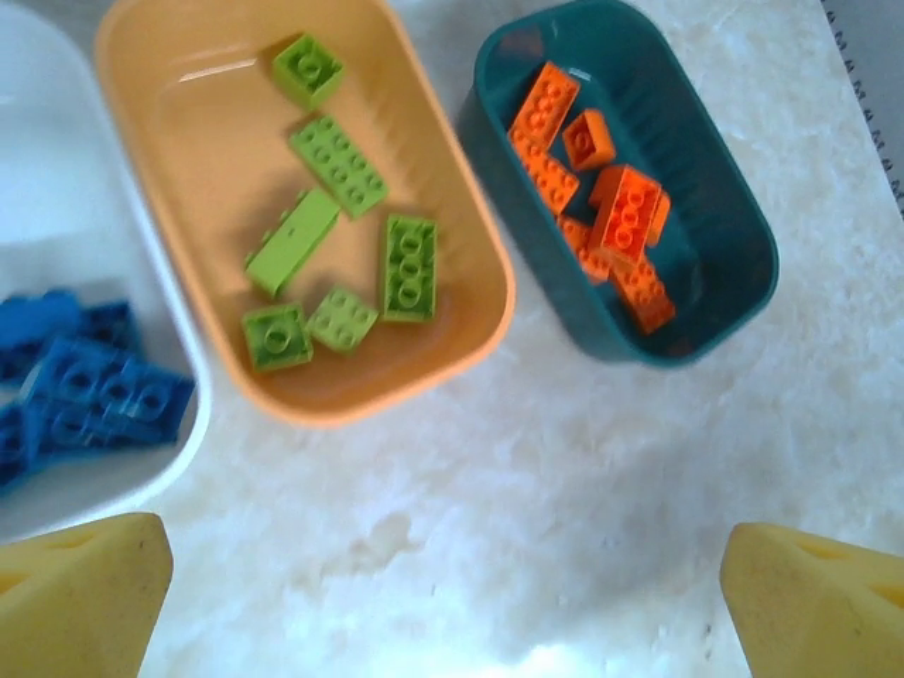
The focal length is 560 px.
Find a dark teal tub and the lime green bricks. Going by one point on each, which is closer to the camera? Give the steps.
Dark teal tub: pixel (721, 254), depth ≈ 42.2 cm
Lime green bricks: pixel (339, 163), depth ≈ 34.9 cm
Depths: 34.9 < 42.2
Answer: lime green bricks
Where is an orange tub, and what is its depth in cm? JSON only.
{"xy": [198, 156], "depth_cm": 33.0}
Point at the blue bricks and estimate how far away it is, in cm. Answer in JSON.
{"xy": [84, 389], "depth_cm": 24.6}
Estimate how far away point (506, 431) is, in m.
0.37
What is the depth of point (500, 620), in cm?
34.9
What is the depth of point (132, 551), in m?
0.08
